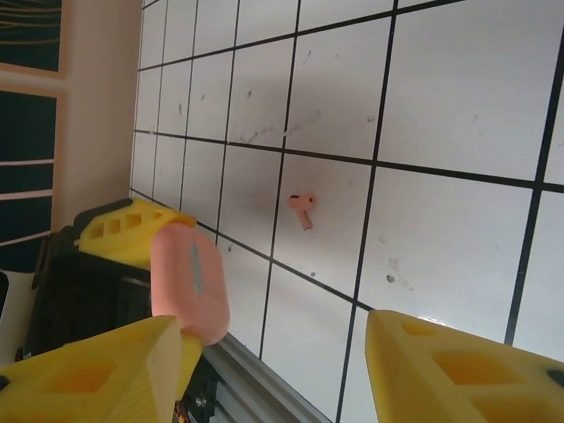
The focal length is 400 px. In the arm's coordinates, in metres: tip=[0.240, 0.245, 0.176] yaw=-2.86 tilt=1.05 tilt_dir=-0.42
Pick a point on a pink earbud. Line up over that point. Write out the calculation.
Pink earbud: at (301, 203)
Going straight down, the gripper lands at: (545, 279)
Gap right in the image ≈ -0.161 m
Gap up in the image ≈ 0.050 m
Image right, in the arm's axes = (cos(yaw), sin(yaw)) = (cos(-2.86), sin(-2.86)) = (-0.961, -0.278)
Image up, in the arm's axes = (-sin(yaw), cos(yaw)) = (0.278, -0.961)
Move = gap right × image right + gap up × image up = -0.161 × (-0.961, -0.278) + 0.050 × (0.278, -0.961) = (0.169, -0.003) m
Target = tip + move = (0.240, 0.245) + (0.169, -0.003) = (0.409, 0.242) m
Distance to move = √(0.169² + (-0.003)²) = 0.169 m
Lined up to begin with (within 0.02 m)? 0.169 ≥ 0.02, so no
